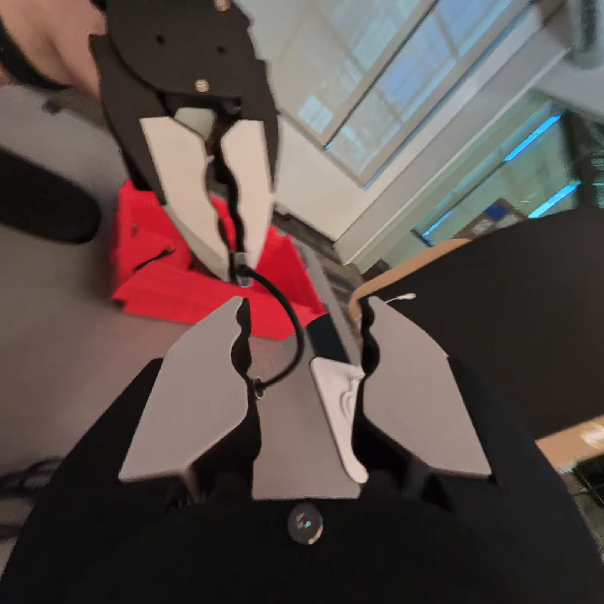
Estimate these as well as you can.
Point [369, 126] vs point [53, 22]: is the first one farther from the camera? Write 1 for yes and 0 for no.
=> 1
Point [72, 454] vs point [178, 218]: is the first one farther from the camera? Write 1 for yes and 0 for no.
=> 0
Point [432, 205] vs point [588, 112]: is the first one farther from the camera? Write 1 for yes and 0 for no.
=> 1
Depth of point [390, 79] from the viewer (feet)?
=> 9.3
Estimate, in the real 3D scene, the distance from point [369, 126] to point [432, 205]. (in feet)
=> 3.6
